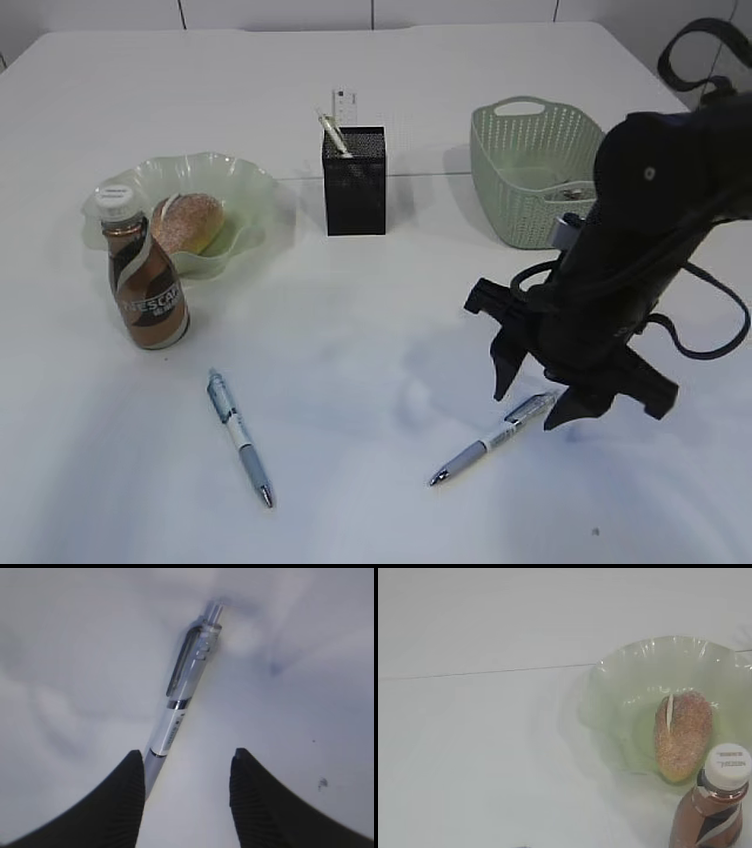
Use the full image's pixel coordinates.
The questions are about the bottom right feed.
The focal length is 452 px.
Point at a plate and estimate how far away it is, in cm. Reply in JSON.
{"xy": [741, 703], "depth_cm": 52.9}
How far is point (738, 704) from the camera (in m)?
0.530
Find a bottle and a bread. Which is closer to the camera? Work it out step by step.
Bottle: pixel (712, 807), depth: about 34.3 cm
Bread: pixel (681, 734), depth: about 46.5 cm
Comparison: 34.3 < 46.5
Answer: bottle
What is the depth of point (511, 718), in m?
0.558
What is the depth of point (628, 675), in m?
0.551
